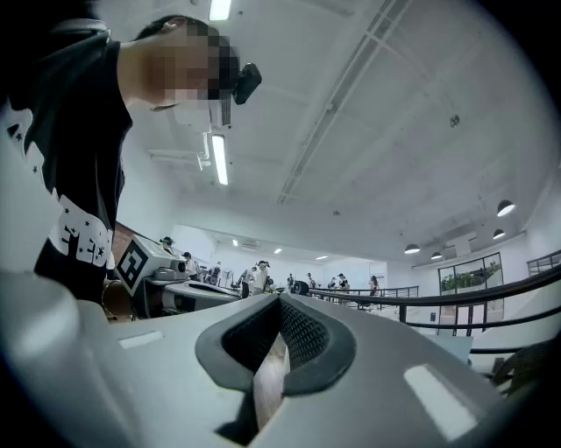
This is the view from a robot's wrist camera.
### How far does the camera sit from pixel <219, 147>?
180.4 centimeters, roughly.

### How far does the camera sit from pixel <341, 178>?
305.5 centimeters, roughly.

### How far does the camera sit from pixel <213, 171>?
291.2 centimeters, roughly.

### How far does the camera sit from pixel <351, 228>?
448.6 centimeters, roughly.

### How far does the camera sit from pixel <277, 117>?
184.3 centimeters, roughly.

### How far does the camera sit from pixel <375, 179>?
286.3 centimeters, roughly.

